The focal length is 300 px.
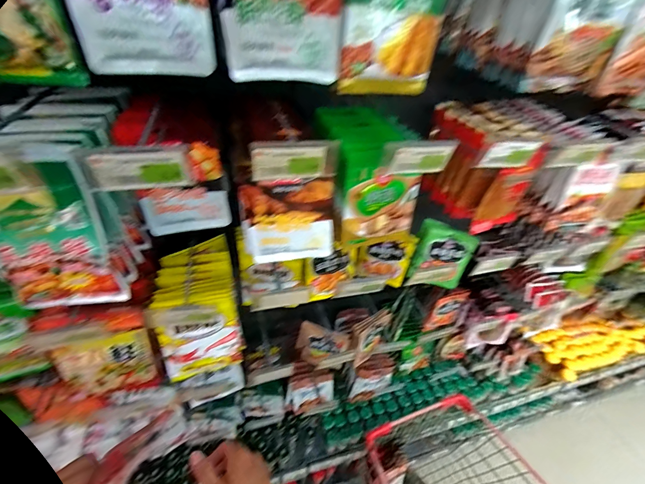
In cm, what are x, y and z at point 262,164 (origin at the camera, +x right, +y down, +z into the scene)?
(-6.7, -8.7, 33.1)

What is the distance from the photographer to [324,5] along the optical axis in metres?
0.310

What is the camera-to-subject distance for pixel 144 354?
0.541 meters

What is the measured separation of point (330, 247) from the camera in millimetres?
495

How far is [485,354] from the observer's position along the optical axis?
119.9 centimetres

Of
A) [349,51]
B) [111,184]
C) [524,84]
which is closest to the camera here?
[111,184]

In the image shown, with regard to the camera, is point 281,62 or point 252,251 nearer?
point 281,62

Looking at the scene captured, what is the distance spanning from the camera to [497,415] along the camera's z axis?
52.07 inches

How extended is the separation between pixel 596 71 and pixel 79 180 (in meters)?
0.724

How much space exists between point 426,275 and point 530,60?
36.9cm

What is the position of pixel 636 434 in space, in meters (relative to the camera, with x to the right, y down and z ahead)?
(1.875, 1.149, 1.770)

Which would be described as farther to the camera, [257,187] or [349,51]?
[257,187]

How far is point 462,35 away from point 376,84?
0.907ft

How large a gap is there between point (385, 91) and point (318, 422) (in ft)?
3.715

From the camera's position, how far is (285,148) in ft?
1.069

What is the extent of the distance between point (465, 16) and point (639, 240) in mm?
735

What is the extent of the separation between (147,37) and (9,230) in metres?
0.272

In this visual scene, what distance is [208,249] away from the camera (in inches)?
24.69

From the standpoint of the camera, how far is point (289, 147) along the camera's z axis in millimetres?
327

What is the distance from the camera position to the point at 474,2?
49.8 cm

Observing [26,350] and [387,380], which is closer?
[26,350]

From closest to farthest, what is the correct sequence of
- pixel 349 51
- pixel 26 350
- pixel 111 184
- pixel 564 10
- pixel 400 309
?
pixel 111 184 < pixel 349 51 < pixel 564 10 < pixel 26 350 < pixel 400 309

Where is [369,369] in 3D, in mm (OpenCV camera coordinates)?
(156, 424, 985)
